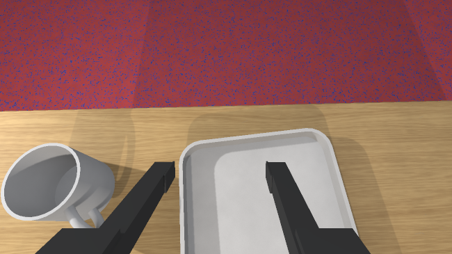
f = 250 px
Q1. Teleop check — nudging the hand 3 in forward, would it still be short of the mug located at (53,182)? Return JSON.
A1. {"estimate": true}

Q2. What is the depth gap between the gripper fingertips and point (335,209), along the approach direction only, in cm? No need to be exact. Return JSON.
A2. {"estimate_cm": 13}

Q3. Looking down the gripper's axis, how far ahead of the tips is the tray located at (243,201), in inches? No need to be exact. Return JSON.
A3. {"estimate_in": 5}

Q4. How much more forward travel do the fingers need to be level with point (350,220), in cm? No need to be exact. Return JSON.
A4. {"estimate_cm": 10}

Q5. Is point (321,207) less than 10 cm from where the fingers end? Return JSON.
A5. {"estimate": false}

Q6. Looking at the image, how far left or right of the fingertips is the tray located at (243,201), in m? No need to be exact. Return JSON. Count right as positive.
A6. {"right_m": 0.02}

